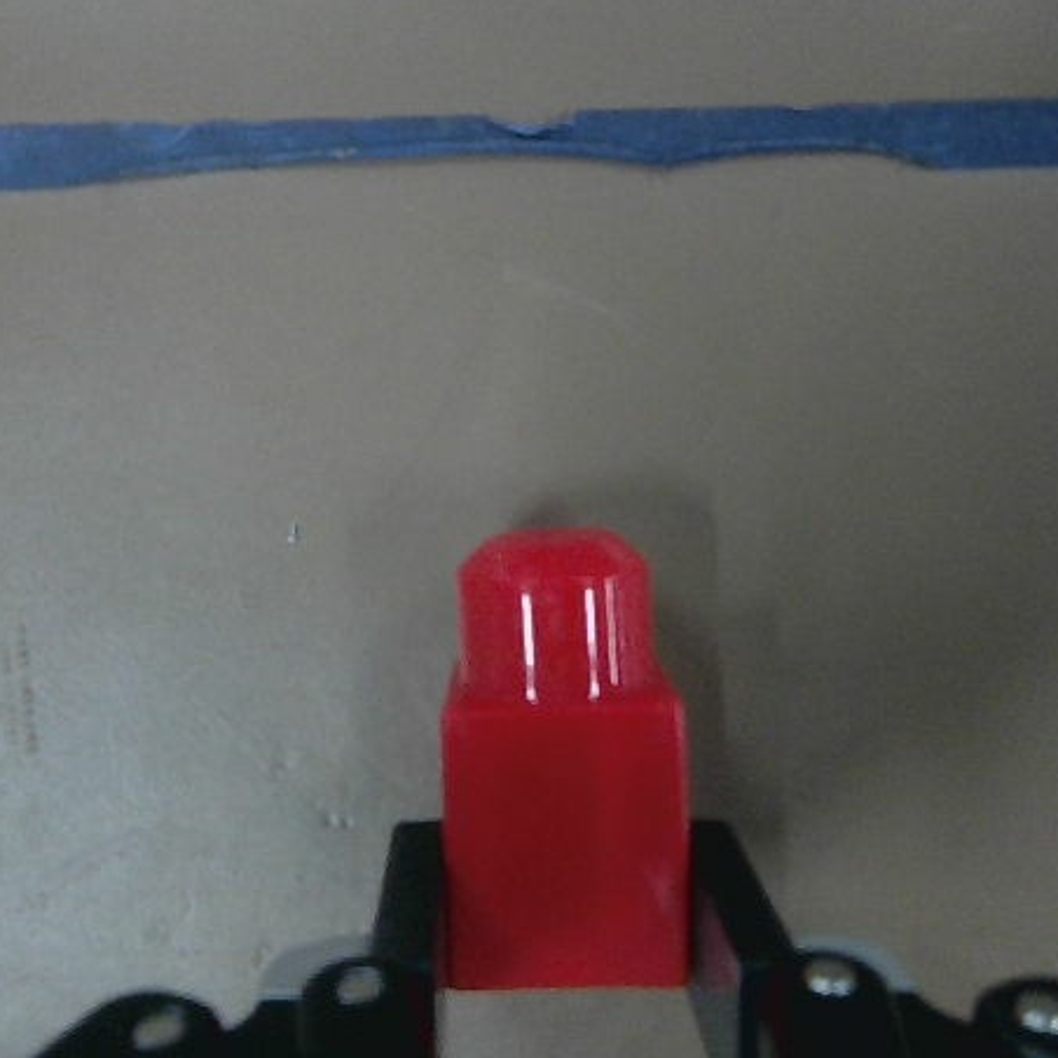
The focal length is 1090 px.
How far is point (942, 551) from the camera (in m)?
0.16
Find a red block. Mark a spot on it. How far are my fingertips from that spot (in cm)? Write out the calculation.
Where the fingertips would meet: pixel (560, 888), depth ≈ 16.0 cm
Red block: pixel (565, 771), depth ≈ 13.8 cm
Ahead = object depth - fingertip depth = 13.8 - 16.0 = -2.2 cm
Right of the fingertips ≈ -0.1 cm
Down from the fingertips ≈ -2.3 cm
Total distance = √(ahead² + right² + down²) = √((-2.2)² + (-0.1)² + (-2.3)²) = 3.2 cm
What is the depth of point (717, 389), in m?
0.16
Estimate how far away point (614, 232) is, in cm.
16.2
